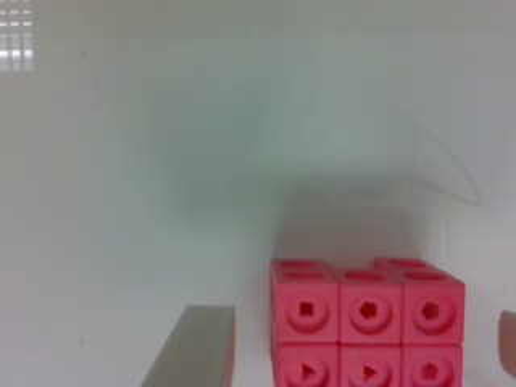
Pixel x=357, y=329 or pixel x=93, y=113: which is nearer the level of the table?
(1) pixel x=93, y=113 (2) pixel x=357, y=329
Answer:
1
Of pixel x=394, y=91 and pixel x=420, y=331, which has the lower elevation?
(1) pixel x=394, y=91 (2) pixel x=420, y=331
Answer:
1
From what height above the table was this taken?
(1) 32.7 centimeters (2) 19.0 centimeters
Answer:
2
